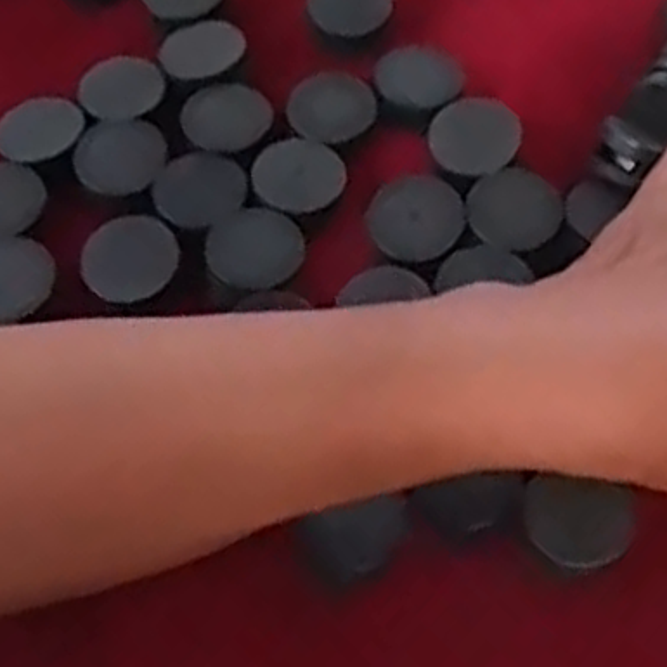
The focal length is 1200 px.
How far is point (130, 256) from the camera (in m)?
0.41
